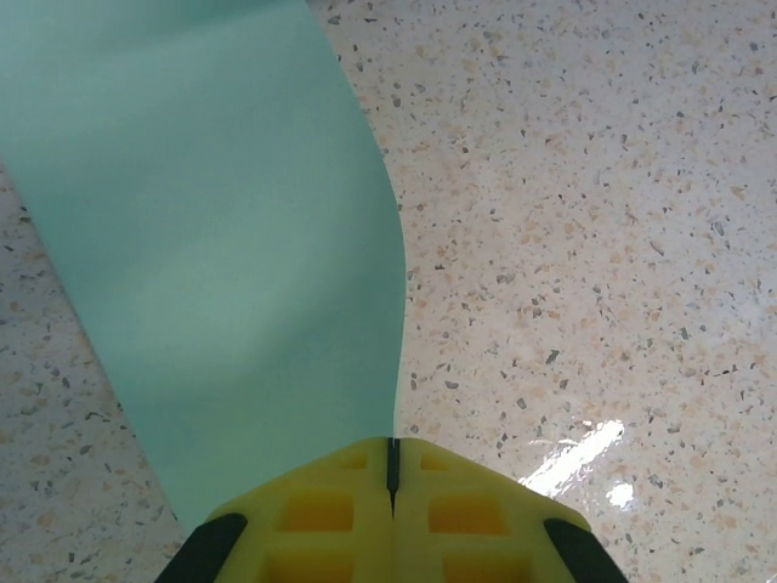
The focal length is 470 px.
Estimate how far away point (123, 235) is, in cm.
13.5
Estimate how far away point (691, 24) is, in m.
0.178
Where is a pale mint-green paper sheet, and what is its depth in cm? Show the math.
Pixel: (190, 154)
Opposite edges: (63, 282), (371, 132)
Span in pixels = √((371 − 63)² + (282 − 132)²) = 343 px
Actual span ≈ 10.0 cm
Distance = focal length × actual span / span in pixels = 470 × 10.0 / 343 = 13.7 cm
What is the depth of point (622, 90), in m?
0.169
